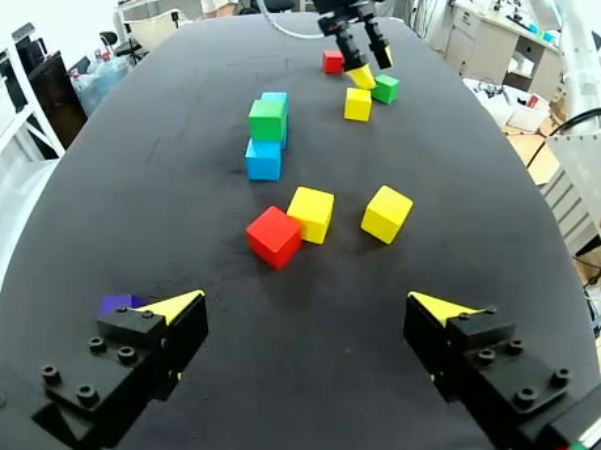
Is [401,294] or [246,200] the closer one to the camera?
[401,294]

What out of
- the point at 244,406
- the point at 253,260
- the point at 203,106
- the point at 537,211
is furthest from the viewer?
the point at 203,106

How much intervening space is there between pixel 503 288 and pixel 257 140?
271 mm

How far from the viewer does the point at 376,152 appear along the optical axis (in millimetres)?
290

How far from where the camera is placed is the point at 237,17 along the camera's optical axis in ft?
2.040

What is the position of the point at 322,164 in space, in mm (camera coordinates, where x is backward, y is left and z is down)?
(-279, -23, -63)

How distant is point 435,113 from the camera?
1.123 feet

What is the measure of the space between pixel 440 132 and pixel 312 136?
0.173m

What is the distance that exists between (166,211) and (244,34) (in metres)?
0.509

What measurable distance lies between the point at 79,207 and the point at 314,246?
270mm

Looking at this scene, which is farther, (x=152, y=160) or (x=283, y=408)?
(x=152, y=160)

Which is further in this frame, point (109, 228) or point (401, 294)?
point (109, 228)

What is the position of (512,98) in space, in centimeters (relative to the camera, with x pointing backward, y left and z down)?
(-147.1, -162.4, -91.0)

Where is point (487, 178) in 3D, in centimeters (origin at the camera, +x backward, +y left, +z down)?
(-27.1, -22.4, -5.0)

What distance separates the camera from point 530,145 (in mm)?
1503

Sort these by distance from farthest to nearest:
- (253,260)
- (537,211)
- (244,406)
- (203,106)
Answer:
(203,106), (537,211), (253,260), (244,406)

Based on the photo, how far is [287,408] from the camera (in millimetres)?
156

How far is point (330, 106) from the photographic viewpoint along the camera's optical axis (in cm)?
34.0

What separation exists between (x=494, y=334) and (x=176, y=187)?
0.279 metres

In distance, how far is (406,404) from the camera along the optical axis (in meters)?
0.153

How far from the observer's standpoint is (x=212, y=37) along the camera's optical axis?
0.523 m

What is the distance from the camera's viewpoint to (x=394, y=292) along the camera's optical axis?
0.665 feet

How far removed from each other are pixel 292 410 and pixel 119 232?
21.7 centimetres
